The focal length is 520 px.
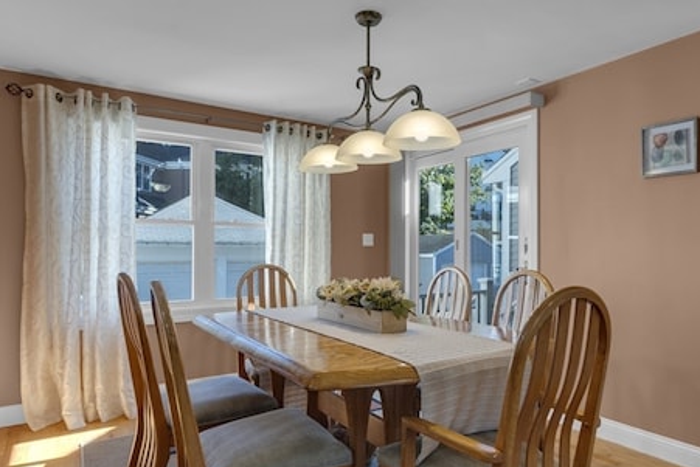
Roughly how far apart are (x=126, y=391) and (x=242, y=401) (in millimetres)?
1528

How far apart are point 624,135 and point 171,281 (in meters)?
3.10

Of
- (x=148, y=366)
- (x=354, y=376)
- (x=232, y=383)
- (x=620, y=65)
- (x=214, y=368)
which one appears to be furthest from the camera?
(x=214, y=368)

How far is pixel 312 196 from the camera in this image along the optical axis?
409cm

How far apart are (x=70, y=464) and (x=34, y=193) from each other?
1.57 meters

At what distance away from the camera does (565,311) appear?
1.20m

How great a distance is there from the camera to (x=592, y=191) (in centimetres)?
300

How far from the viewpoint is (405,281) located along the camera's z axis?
4.48m

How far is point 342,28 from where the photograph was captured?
8.46 ft

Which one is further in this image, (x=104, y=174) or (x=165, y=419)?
(x=104, y=174)

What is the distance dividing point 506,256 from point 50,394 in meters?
3.06

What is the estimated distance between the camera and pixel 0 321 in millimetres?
3192

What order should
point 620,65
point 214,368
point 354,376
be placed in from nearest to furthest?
point 354,376, point 620,65, point 214,368

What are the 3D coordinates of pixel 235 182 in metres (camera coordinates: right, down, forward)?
(-0.87, -0.38, 4.06)

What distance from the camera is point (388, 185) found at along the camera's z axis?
4.66 meters

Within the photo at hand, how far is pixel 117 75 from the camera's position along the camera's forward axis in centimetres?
331

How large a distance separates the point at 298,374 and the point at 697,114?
2339 mm

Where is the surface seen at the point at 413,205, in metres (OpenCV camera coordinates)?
(0.56, -0.23, 4.49)

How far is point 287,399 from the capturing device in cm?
255

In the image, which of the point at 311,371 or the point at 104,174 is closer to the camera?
the point at 311,371

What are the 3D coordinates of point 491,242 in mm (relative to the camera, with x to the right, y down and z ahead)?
(1039, 73, 3757)

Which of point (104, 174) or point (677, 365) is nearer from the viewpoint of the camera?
point (677, 365)

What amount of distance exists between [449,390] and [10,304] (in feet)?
9.42
